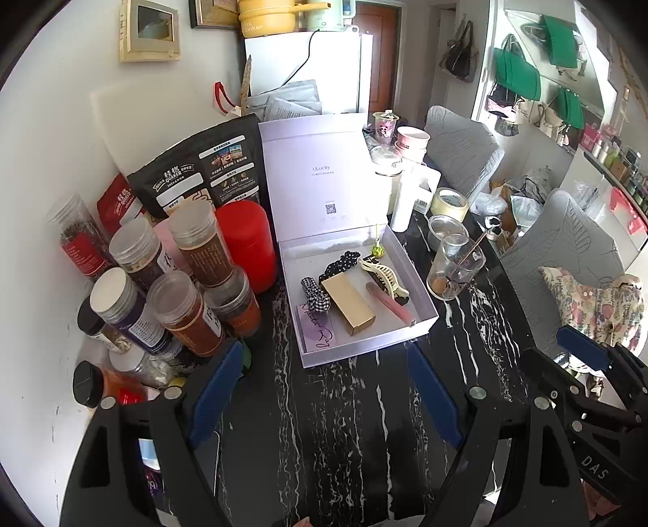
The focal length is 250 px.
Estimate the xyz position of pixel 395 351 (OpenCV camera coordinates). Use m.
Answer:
(0.120, 0.127, 0.388)

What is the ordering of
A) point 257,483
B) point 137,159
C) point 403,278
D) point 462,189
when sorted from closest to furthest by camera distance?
point 257,483
point 137,159
point 403,278
point 462,189

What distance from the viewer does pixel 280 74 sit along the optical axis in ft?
2.468

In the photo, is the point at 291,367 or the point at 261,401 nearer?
the point at 261,401

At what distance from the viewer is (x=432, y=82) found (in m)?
2.077

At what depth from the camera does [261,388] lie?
351 millimetres

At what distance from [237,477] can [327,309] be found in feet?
1.006

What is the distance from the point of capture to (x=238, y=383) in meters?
0.355

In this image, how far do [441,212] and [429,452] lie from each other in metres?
0.542

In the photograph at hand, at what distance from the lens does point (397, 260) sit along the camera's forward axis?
1.554 feet

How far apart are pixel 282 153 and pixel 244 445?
53.1 centimetres

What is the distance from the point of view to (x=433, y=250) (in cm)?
52.4

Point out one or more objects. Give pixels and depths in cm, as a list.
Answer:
- table [344,426]: 31.6 cm

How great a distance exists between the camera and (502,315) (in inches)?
16.47

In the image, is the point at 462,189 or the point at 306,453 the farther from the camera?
the point at 462,189

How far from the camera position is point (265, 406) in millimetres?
334

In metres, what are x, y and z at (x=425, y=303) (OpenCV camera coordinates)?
(0.174, 0.050, 0.395)

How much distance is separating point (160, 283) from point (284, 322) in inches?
9.18
